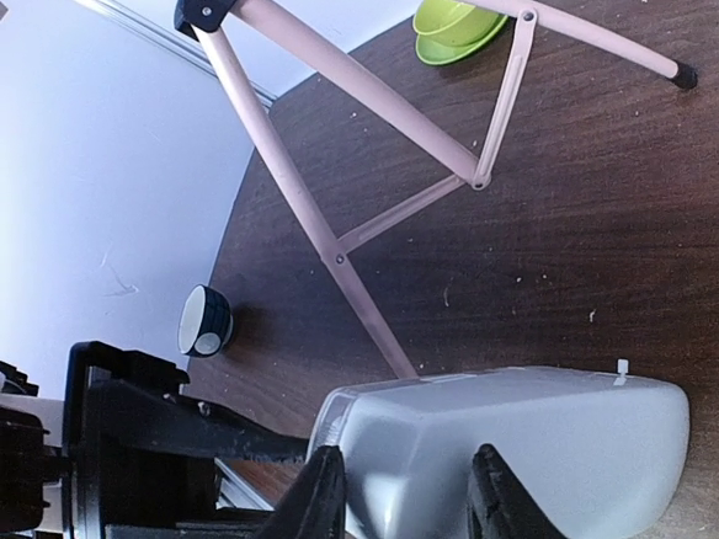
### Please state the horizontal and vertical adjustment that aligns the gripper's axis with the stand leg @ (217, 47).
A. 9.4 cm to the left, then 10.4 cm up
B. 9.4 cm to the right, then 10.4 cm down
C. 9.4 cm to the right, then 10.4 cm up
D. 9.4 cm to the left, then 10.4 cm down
A

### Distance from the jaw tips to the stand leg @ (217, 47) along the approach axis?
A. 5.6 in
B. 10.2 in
A

